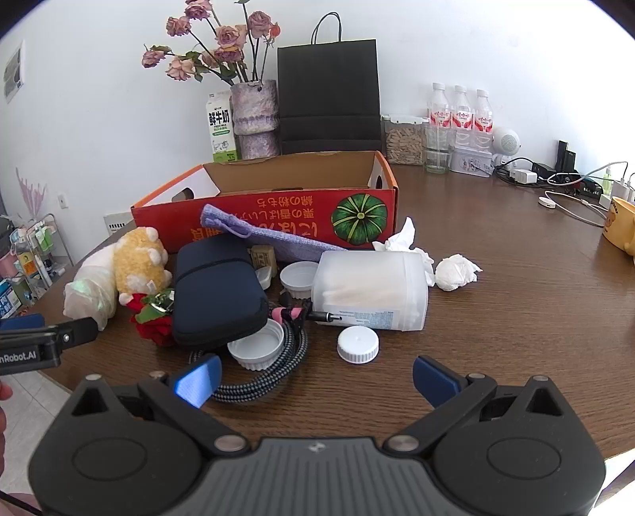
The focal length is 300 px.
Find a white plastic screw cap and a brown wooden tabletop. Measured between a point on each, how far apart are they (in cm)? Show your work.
White plastic screw cap: at (358, 344), depth ≈ 20.4 cm
Brown wooden tabletop: at (496, 286), depth ≈ 26.0 cm
Offset across the image ≈ 15.7 cm
Depth offset = 26.0 − 20.4 = 5.6 cm
Distance = √(offset across the image² + depth offset²) = √(15.7² + 5.6²) = 16.7 cm
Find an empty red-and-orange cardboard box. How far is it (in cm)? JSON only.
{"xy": [277, 214], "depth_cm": 31.2}
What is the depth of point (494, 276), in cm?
27.2
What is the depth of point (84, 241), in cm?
126.1
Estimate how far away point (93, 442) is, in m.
0.04
